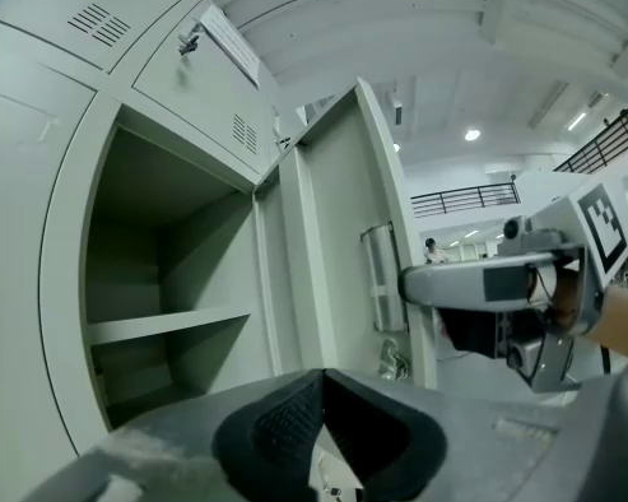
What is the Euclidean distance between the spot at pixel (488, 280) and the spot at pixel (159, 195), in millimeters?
About 480 mm, straight-line.

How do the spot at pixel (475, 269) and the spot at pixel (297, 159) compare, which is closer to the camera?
The spot at pixel (475, 269) is nearer the lens.

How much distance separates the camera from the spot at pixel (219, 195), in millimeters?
Approximately 388 mm.

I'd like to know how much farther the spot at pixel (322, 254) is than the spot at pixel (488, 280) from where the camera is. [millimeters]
Just about 129 mm.

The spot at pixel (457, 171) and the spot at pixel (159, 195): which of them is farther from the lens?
It would be the spot at pixel (457, 171).

